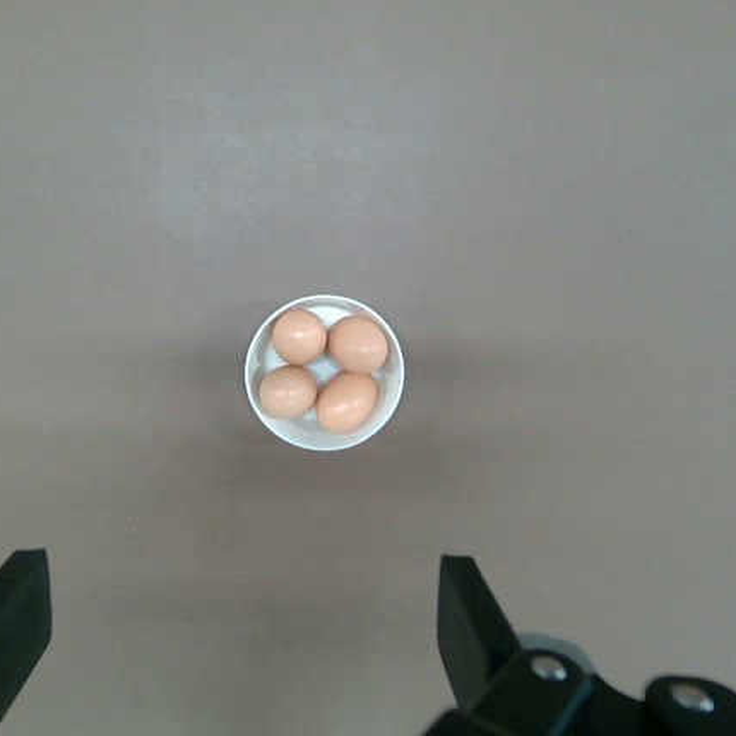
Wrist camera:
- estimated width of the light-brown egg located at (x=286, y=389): 0.043 metres.
